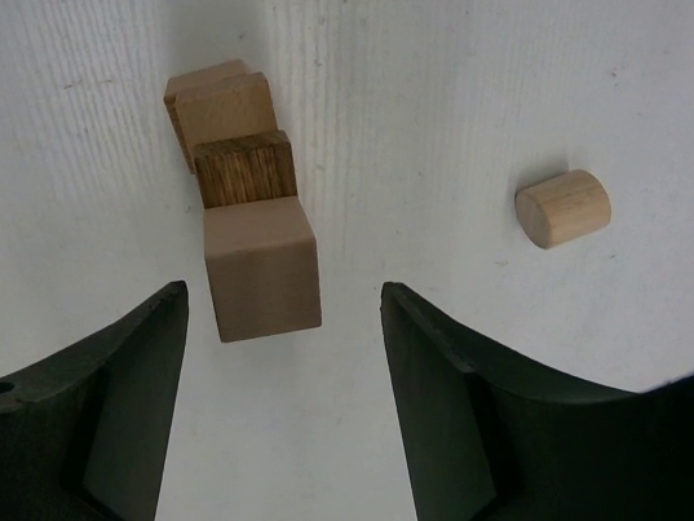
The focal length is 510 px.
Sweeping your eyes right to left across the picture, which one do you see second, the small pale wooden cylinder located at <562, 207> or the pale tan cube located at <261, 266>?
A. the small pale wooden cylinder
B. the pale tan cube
B
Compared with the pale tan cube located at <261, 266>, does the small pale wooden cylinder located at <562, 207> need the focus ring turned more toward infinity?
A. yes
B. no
A
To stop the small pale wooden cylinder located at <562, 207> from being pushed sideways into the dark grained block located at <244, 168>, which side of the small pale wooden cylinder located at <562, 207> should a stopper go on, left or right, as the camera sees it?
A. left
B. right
A
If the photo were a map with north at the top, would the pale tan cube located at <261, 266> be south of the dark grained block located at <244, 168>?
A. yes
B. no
A
